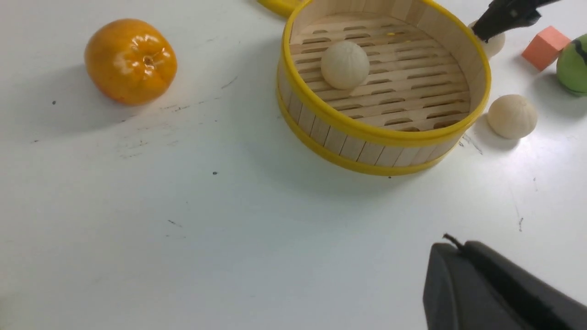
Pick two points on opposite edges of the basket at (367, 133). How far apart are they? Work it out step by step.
Actual span ~ 21.4 cm
Opposite edges: (277, 88), (490, 88)
Span in pixels = 490 - 277 = 213 px
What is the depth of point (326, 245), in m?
0.374
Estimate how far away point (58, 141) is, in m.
0.391
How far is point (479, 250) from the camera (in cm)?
10.9
